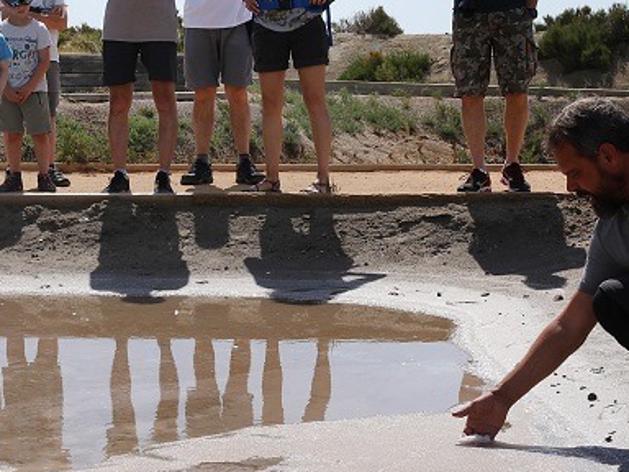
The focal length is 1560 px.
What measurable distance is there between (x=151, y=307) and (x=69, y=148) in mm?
8270

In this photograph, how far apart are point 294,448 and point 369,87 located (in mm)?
18601

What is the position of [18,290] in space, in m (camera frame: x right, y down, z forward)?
(-1.51, 0.28, 7.92)

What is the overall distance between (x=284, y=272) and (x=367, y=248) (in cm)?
54

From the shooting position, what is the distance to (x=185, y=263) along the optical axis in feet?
27.5

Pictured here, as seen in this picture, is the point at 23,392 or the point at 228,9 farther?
the point at 228,9

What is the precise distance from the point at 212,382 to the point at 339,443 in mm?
1107

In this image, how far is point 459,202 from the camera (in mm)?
8786

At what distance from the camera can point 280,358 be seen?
20.7ft

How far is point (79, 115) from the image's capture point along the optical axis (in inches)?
726

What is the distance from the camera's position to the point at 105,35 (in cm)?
928

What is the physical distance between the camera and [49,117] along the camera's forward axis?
31.8ft

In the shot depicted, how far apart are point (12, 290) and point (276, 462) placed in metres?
3.59

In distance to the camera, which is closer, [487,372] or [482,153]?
[487,372]

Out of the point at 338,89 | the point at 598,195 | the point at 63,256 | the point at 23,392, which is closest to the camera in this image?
the point at 598,195

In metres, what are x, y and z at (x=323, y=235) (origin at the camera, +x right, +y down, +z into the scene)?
(0.05, 0.00, 8.61)

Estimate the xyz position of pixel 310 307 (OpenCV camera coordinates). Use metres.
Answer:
(-0.02, 0.34, 7.48)

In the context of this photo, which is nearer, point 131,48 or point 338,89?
point 131,48

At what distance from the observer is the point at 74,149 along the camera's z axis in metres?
15.4

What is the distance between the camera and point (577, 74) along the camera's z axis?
97.7 feet

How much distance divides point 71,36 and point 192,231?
22.9 m

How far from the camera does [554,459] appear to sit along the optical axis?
15.3ft

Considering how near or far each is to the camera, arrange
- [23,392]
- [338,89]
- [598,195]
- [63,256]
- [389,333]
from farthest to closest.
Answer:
[338,89] > [63,256] > [389,333] > [23,392] > [598,195]
